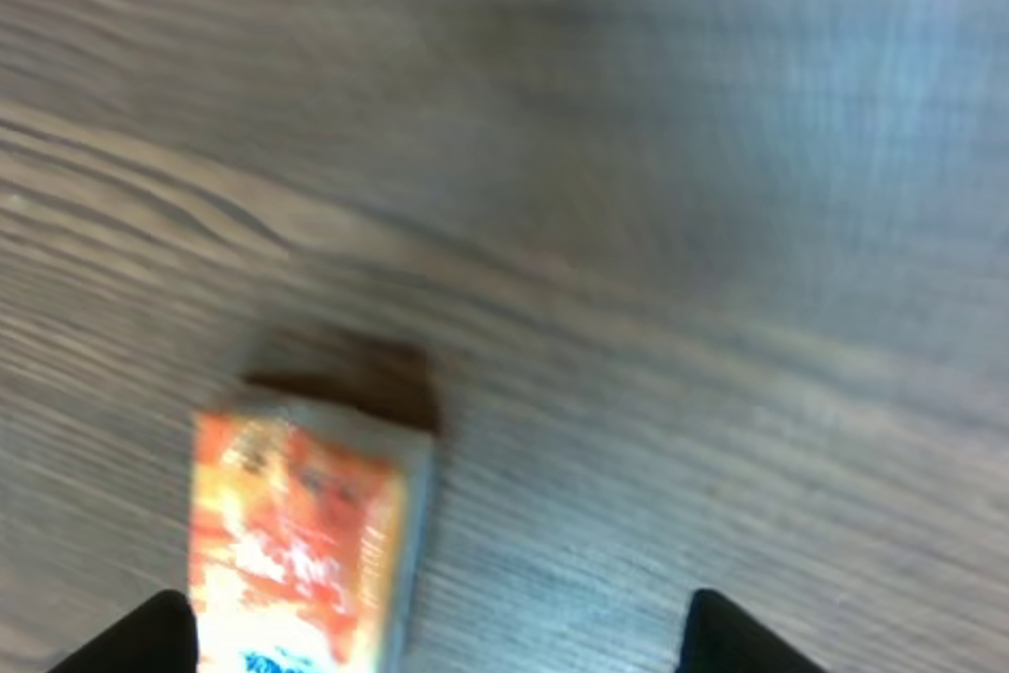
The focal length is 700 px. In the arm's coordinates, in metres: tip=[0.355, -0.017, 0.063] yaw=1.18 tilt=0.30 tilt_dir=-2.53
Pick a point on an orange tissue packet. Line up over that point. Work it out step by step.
Orange tissue packet: at (308, 469)
Spot straight below the gripper: (502, 441)
Offset right in the picture ≈ -0.036 m
Offset up in the picture ≈ -0.001 m
Picture right, in the arm's axes = (cos(yaw), sin(yaw)) = (cos(1.18), sin(1.18)) = (0.381, 0.925)
Picture up, in the arm's axes = (-sin(yaw), cos(yaw)) = (-0.925, 0.381)
Move = offset right × picture right + offset up × picture up = -0.036 × (0.381, 0.925) + (-0.001) × (-0.925, 0.381) = (-0.013, -0.034) m
New position = tip + move = (0.355, -0.017) + (-0.013, -0.034) = (0.342, -0.051) m
Distance to move = √((-0.013)² + (-0.034)²) = 0.036 m
Lined up already (within 0.02 m)? 0.036 ≥ 0.02, so no
